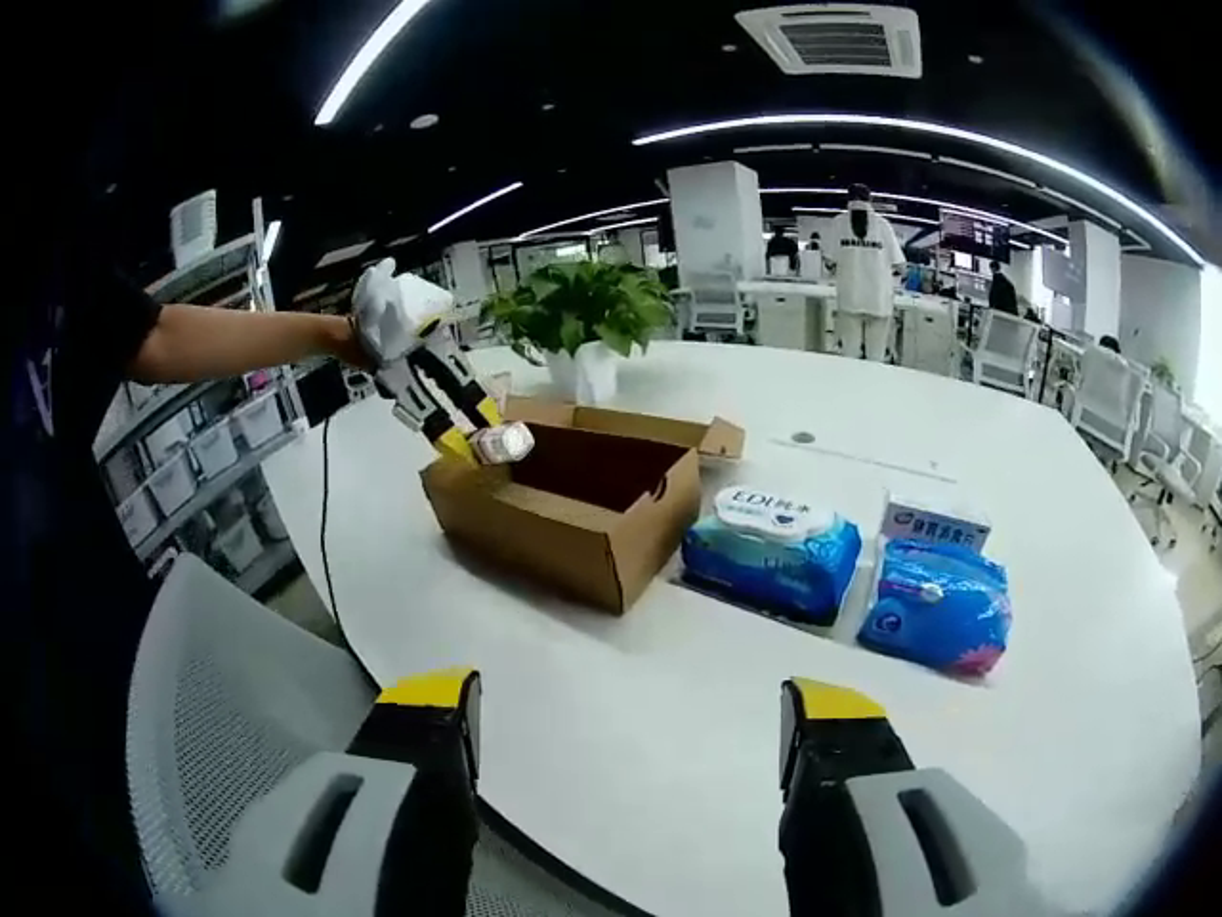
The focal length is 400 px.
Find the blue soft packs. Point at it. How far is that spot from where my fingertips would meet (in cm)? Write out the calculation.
Where the fingertips would meet: pixel (665, 656), depth ≈ 12.8 cm
Blue soft packs: pixel (772, 554), depth ≈ 30.9 cm
Forward = object depth - fingertip depth = 30.9 - 12.8 = 18.1 cm
Right of the fingertips ≈ 10.2 cm
Down from the fingertips ≈ -0.5 cm
Straight-line distance = √(forward² + right² + down²) = √(18.1² + 10.2² + (-0.5)²) = 20.8 cm
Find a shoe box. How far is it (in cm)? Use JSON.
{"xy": [569, 501], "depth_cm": 50.5}
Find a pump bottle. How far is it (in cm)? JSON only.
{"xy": [505, 446], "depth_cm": 32.0}
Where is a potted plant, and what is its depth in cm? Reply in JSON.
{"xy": [579, 316], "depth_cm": 68.5}
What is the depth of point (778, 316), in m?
2.956
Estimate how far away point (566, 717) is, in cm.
26.1
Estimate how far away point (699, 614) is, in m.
0.333
